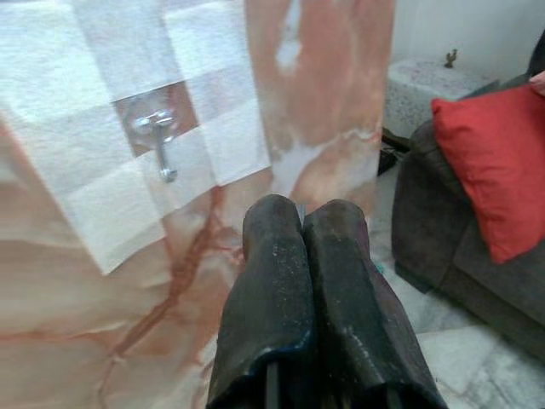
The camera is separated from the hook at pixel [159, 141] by 0.148 meters.
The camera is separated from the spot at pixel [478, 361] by 0.933 meters.
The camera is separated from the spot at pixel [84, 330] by 0.164 meters.
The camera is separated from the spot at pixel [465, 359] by 0.941 meters.
